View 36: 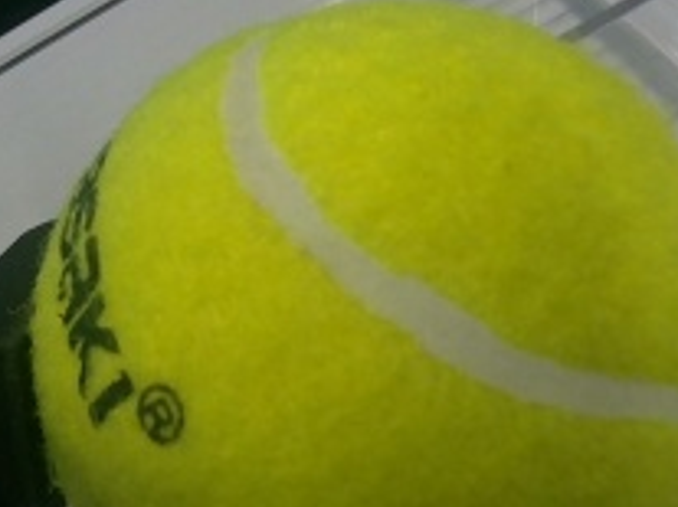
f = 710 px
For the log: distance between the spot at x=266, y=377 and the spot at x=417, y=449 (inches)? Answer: About 0.5 inches
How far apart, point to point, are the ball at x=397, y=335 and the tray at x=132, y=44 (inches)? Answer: About 8.9 inches
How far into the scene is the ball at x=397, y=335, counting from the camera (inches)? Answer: About 2.1 inches
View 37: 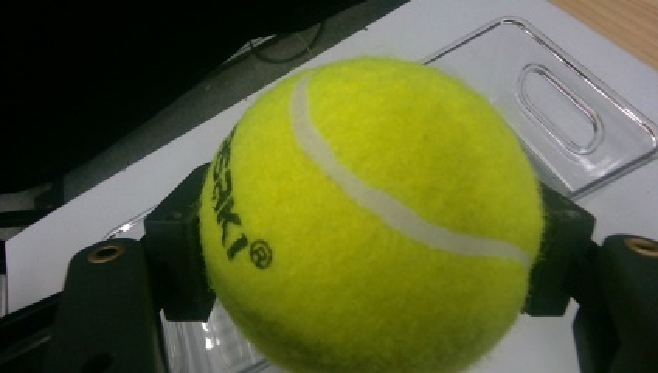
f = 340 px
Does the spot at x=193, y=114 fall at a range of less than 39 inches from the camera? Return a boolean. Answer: False
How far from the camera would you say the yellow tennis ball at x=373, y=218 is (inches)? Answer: About 2.1 inches
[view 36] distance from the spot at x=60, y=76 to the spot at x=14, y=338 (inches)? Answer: About 7.6 inches
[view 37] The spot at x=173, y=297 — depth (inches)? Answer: About 3.0 inches
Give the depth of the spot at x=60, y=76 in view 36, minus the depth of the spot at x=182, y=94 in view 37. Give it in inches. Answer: -39.3 inches
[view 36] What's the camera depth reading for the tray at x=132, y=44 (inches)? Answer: About 9.8 inches
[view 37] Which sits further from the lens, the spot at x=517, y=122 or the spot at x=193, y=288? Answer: The spot at x=517, y=122
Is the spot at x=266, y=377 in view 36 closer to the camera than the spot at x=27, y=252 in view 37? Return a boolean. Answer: True
